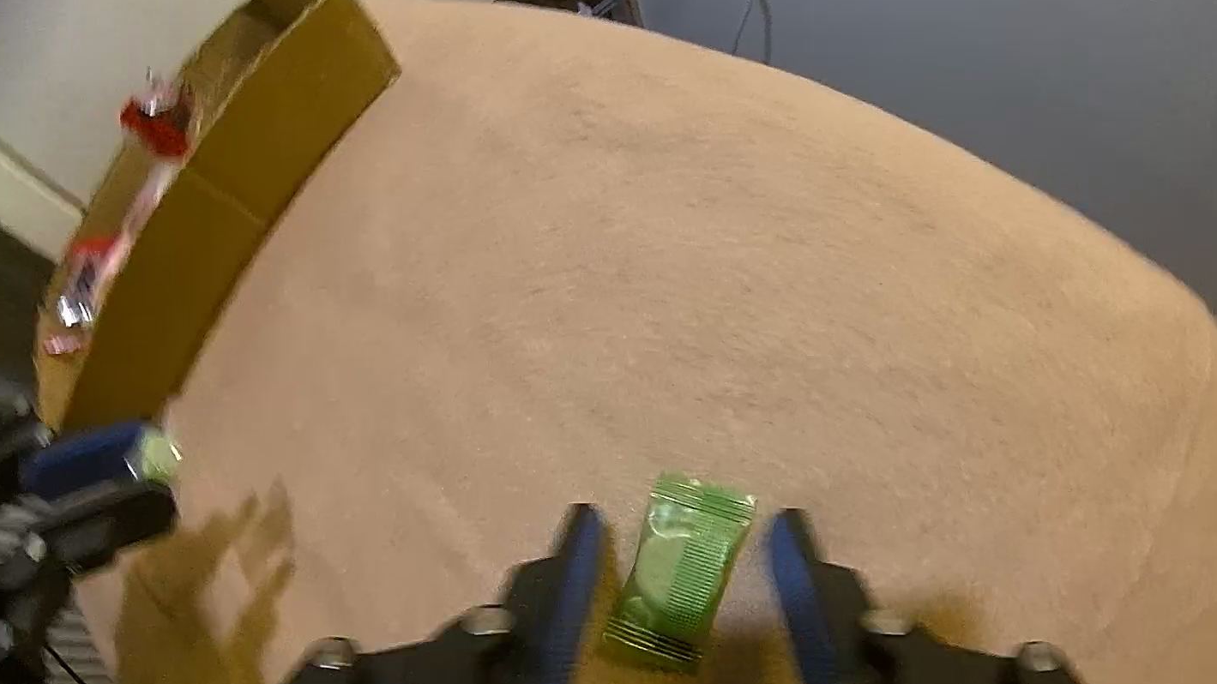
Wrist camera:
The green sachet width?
I'd say 2.1 centimetres.
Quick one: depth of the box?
16.7 centimetres.
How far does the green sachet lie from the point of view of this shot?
Roughly 10.9 centimetres.
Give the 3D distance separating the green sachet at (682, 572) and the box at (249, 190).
Close to 24.3 centimetres.
